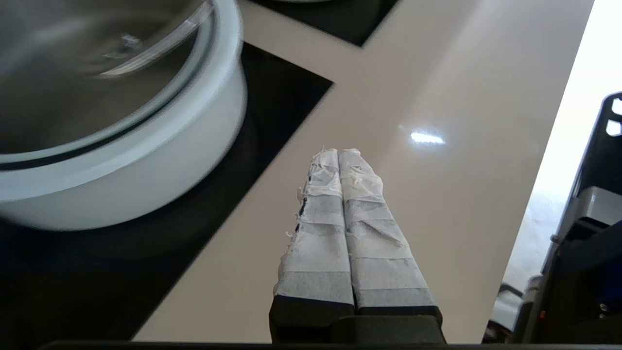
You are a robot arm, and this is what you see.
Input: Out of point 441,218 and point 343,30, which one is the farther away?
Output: point 343,30
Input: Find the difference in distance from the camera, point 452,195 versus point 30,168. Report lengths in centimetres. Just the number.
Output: 14.4
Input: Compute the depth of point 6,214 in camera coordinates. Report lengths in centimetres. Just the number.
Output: 28.9
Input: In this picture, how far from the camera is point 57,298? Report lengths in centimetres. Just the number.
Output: 29.6
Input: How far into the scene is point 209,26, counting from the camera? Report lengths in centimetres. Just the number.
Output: 31.3
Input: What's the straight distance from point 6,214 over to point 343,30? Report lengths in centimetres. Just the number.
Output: 47.9
